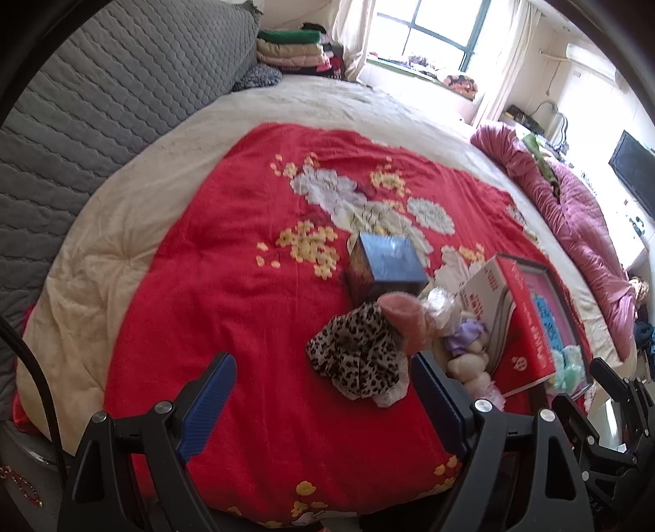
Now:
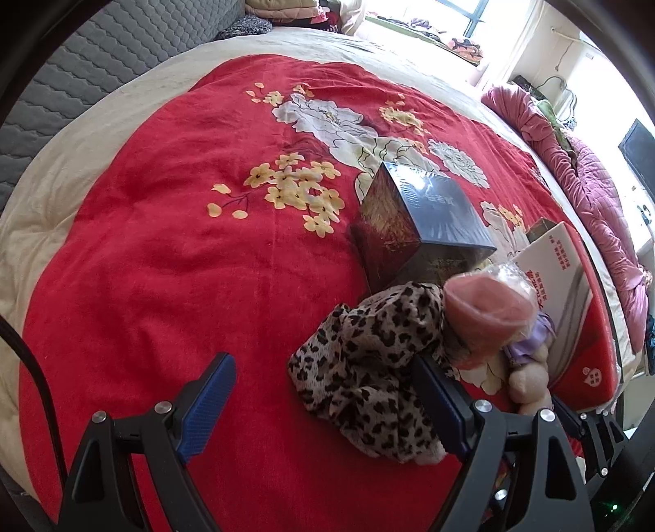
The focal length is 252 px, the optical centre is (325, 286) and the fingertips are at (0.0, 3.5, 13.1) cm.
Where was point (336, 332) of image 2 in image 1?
[331, 330]
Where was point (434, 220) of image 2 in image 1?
[383, 268]
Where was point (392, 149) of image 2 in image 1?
[375, 212]
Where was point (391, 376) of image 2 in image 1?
[358, 350]
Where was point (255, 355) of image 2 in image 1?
[288, 342]
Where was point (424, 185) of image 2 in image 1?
[383, 247]
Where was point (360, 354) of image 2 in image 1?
[342, 340]
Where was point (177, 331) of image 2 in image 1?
[244, 328]
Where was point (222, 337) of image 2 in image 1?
[270, 331]
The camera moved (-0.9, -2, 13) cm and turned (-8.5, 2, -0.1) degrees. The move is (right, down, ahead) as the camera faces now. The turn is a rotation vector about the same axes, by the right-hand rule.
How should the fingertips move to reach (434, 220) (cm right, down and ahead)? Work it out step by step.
In image 1: (383, 268)
Lens distortion: too large to triangulate
Estimated depth ≈ 13.8 cm
Right of the camera ≈ 6.6 cm
Down from the camera ≈ -4.0 cm
From the fingertips = (right, down, depth) - fingertips = (6.6, -4.0, 13.8) - (0.0, 3.5, 13.1) = (6.6, -7.5, 0.7) cm
Between the fingers? no
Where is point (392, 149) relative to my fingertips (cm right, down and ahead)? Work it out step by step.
In image 1: (375, 212)
Lens distortion: too large to triangulate
Estimated depth ≈ 27.4 cm
Right of the camera ≈ 8.4 cm
Down from the camera ≈ -17.1 cm
From the fingertips = (right, down, depth) - fingertips = (8.4, -17.1, 27.4) - (0.0, 3.5, 13.1) = (8.4, -20.6, 14.3) cm
Between the fingers? no
